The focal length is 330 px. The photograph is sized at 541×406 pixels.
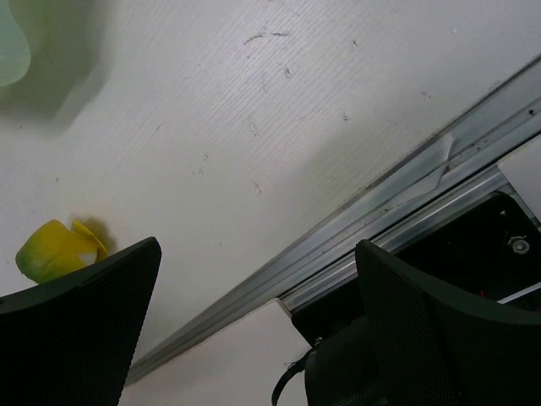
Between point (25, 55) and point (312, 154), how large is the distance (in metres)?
0.227

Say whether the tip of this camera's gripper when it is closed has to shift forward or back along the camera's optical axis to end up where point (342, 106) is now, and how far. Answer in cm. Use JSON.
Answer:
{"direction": "forward", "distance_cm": 9.1}

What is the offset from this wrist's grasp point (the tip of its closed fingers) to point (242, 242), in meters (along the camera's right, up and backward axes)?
(-0.020, -0.014, -0.151)

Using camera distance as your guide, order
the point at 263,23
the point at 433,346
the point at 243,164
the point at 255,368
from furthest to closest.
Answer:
the point at 255,368
the point at 243,164
the point at 263,23
the point at 433,346

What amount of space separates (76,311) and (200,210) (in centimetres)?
21.8

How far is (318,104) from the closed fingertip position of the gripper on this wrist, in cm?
14.0

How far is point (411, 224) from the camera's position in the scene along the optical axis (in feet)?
0.825

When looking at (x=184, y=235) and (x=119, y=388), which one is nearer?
(x=119, y=388)

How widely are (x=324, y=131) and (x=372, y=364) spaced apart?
164mm

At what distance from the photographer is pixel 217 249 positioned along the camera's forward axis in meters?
0.310

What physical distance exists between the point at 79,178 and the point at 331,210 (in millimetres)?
258

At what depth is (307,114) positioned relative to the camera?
0.250 meters

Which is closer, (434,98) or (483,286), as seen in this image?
(434,98)

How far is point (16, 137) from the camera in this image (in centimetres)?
34.8

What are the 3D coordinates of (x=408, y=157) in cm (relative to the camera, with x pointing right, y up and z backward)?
(10.0, 3.6, -23.9)

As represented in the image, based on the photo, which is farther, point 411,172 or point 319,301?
point 319,301

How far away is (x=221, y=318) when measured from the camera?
0.334 m

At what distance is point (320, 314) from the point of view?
295 mm

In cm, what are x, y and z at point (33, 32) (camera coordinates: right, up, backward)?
(-18.9, 14.0, -26.1)

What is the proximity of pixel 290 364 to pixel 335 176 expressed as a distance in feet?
0.597

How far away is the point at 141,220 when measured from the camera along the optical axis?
329 mm

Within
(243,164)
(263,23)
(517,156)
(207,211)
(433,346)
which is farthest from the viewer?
(207,211)

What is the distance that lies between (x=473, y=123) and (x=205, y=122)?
0.201 meters

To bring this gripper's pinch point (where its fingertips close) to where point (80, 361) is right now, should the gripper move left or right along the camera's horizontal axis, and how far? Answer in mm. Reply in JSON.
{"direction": "left", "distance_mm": 46}

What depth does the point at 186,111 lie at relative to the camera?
0.917 feet

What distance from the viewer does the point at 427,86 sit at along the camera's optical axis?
0.221 meters

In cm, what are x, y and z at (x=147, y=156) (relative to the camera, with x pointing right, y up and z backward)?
(-11.4, 4.8, -30.5)
